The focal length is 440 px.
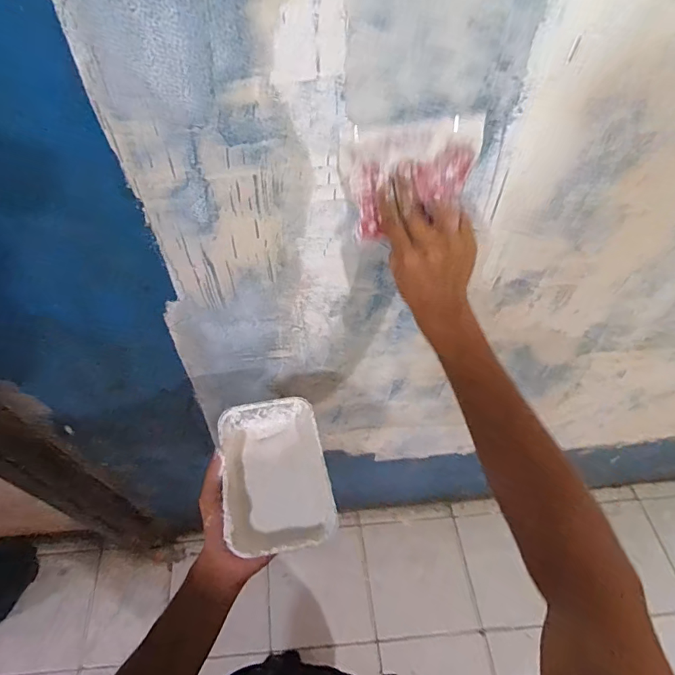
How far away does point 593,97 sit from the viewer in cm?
38.7

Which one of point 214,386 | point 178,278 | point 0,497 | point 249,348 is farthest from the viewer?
point 0,497

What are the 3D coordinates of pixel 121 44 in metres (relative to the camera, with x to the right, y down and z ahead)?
(-0.154, -0.209, 0.292)

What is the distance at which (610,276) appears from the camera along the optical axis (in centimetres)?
60.2

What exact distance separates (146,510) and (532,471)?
1.34m

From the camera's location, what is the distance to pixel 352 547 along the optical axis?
147.4cm

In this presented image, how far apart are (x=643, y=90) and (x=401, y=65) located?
21.4cm

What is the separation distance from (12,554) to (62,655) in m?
0.35

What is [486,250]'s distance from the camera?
0.53 meters

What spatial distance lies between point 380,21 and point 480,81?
0.10m

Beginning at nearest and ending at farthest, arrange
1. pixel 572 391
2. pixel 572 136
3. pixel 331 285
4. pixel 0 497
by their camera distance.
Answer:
pixel 572 136, pixel 331 285, pixel 572 391, pixel 0 497

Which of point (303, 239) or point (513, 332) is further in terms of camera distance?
point (513, 332)

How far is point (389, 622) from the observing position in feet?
4.58

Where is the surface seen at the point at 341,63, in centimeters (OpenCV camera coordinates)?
(0.2, -21.2, 33.0)

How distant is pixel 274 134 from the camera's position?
0.37m

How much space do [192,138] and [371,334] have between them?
0.37 meters

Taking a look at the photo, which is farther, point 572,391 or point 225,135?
point 572,391

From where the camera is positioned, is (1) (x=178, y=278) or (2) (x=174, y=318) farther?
(2) (x=174, y=318)

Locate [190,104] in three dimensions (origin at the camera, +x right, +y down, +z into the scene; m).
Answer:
(-0.118, -0.187, 0.334)

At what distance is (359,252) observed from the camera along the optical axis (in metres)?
0.51

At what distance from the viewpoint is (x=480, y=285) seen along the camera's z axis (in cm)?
58.4

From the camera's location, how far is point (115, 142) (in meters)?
0.35

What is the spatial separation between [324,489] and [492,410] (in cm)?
21.3
